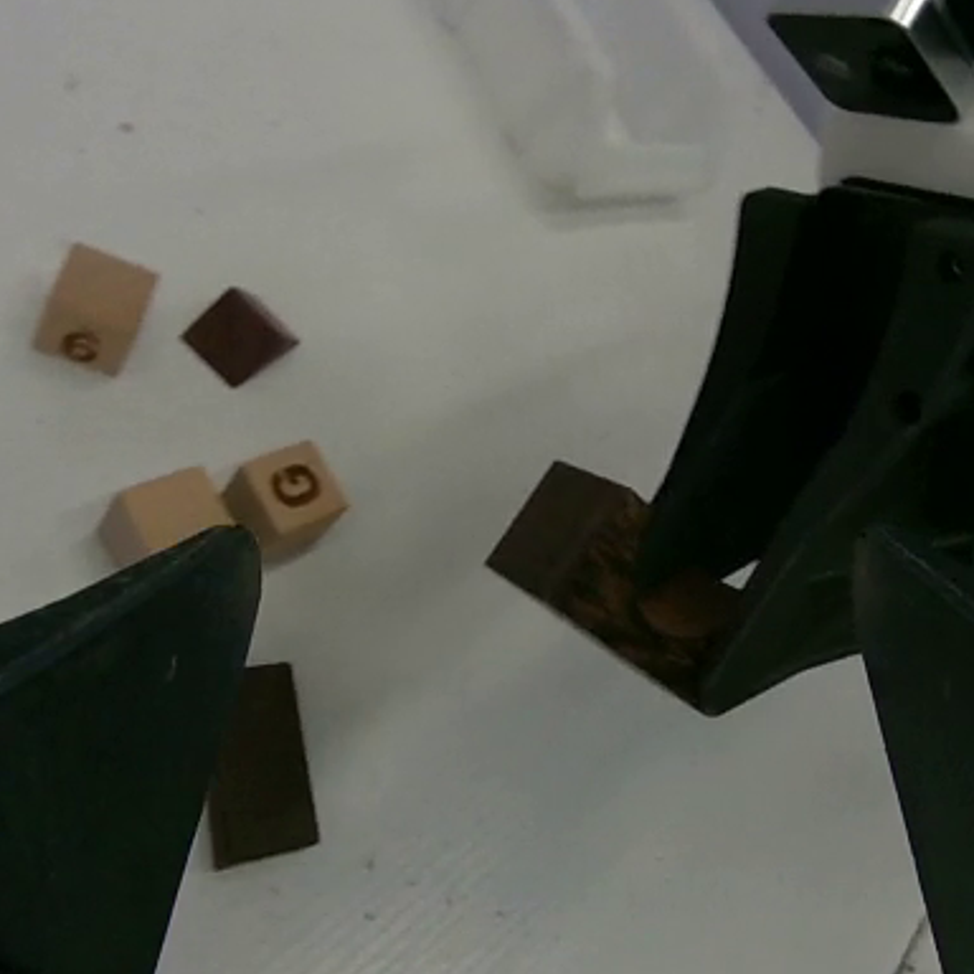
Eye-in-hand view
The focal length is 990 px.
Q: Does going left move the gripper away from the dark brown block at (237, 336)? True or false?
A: False
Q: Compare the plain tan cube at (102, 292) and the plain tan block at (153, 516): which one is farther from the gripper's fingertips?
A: The plain tan cube
